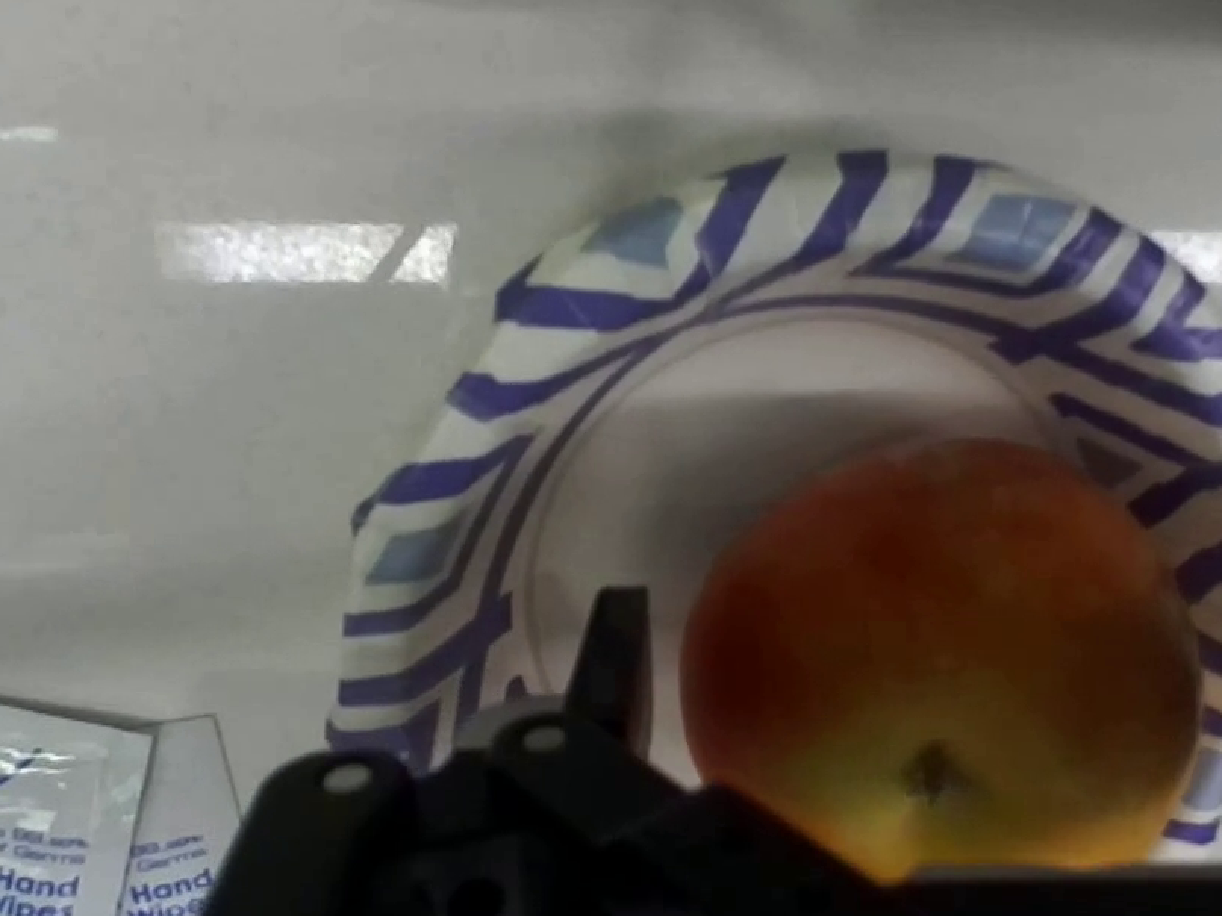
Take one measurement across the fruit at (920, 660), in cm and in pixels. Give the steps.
Real size ≈ 7.2 cm
Endpoints: (681, 677), (1192, 642)
Size in pixels = √((1192 − 681)² + (677 − 642)²) = 512 px
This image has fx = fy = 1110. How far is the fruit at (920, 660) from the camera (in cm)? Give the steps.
Distance from the camera = focal length × real size / size in pixels = 1110 × 7.2 / 512 = 15.6 cm
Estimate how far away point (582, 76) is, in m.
0.161
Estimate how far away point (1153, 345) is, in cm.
15.5
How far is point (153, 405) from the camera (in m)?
0.165
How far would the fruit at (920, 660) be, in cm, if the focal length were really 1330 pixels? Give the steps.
Distance from the camera = focal length × real size / size in pixels = 1330 × 7.2 / 512 = 18.7 cm
